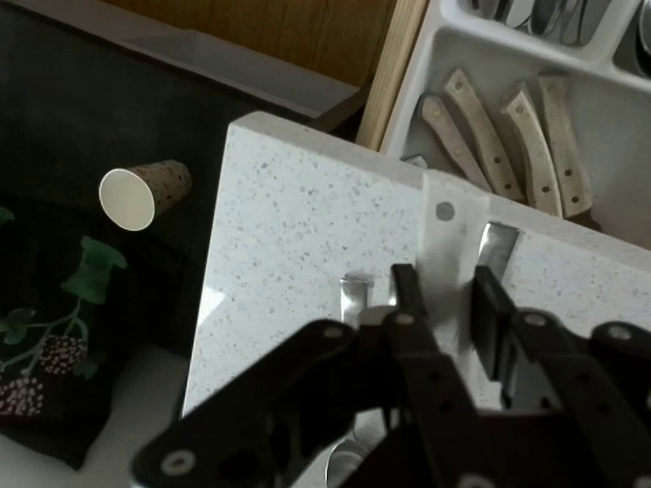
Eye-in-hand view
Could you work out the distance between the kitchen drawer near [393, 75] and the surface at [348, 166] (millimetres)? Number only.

85

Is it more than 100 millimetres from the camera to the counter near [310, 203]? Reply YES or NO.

YES

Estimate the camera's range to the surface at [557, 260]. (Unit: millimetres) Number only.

270

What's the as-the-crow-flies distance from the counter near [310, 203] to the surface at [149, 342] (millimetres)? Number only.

750

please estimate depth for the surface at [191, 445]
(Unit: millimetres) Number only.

86

